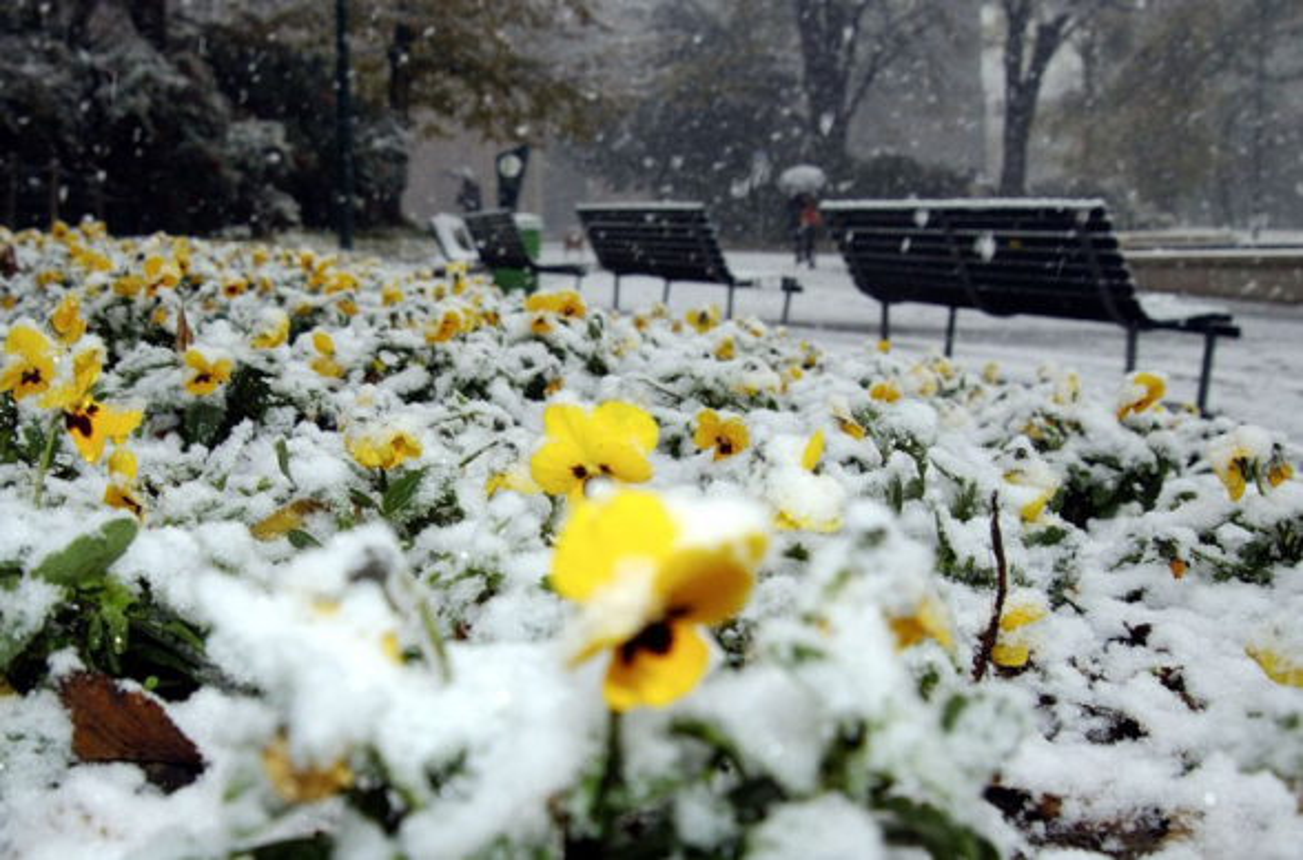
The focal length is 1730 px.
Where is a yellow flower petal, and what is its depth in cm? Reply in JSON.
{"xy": [610, 541], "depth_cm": 42.4}
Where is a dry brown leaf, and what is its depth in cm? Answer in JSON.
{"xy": [127, 730], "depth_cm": 50.9}
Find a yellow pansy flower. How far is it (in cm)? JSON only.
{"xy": [650, 592], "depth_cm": 42.1}
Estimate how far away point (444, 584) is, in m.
0.534
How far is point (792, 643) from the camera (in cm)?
43.5
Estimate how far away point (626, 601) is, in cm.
41.9
